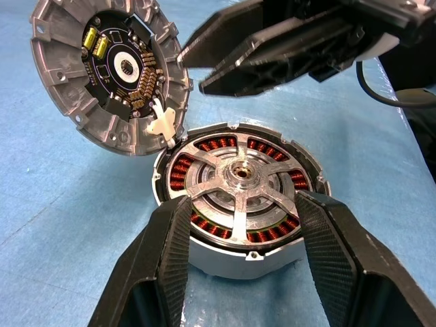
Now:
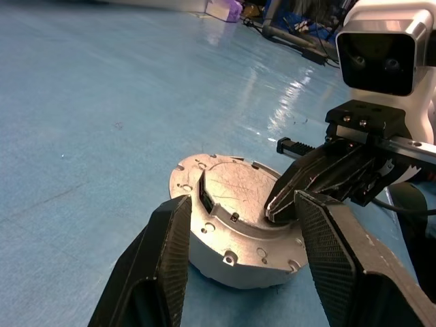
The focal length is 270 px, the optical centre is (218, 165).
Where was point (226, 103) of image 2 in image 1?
hidden
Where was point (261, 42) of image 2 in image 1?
out of view
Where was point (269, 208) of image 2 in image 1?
moved
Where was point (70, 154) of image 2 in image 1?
[36, 165]
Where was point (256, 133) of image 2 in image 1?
hidden
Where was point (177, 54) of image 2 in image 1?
hidden
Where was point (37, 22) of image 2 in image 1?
out of view
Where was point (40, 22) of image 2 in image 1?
out of view
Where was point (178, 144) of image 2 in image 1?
hidden
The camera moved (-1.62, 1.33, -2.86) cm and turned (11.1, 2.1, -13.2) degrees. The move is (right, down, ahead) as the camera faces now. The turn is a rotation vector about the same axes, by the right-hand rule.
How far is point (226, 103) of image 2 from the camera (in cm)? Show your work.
Match in image 1: hidden, so can't triangulate
Estimated depth ≈ 36.5 cm
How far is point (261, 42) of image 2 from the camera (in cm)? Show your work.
Match in image 1: out of view, so can't triangulate
Estimated depth ≈ 81.8 cm
